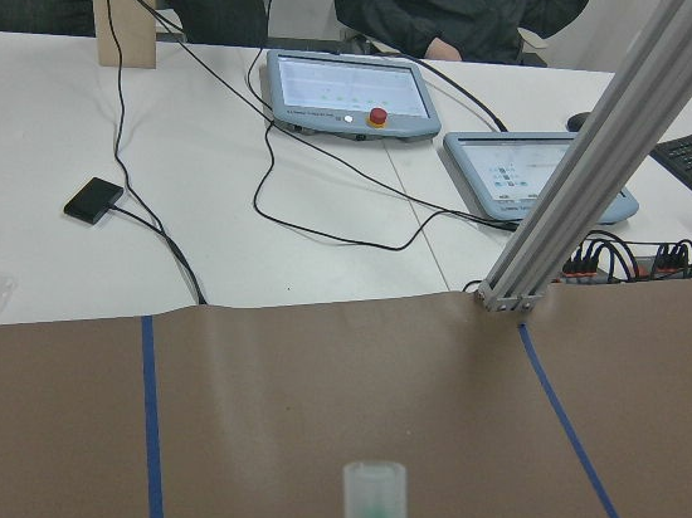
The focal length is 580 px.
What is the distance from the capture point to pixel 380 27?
4.991 ft

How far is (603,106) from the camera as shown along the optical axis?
48.5 centimetres

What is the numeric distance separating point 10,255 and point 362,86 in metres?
0.654

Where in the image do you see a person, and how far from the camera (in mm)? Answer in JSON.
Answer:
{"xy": [461, 4], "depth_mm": 1552}

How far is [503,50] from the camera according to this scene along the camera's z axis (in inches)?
62.36

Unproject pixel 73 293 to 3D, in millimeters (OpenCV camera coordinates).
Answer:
(-324, 41, 688)

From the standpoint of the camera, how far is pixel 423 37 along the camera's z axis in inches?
59.22

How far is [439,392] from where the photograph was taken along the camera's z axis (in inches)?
22.94

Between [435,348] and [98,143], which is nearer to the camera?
[435,348]

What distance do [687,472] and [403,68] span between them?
0.839 meters

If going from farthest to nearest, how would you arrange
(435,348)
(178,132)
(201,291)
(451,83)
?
(451,83) > (178,132) > (201,291) > (435,348)

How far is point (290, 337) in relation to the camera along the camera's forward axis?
0.585 meters

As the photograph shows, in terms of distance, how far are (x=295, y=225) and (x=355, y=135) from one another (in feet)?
0.778

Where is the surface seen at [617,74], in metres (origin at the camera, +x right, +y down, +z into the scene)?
(0.216, -0.147, 0.471)

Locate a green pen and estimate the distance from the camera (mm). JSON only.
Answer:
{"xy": [375, 513], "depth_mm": 146}

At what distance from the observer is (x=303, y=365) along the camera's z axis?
0.568 metres

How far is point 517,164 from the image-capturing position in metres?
1.019

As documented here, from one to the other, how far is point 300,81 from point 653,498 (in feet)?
2.689

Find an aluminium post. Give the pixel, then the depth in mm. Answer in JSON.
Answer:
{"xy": [599, 148], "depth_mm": 499}

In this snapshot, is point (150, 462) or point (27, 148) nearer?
point (150, 462)
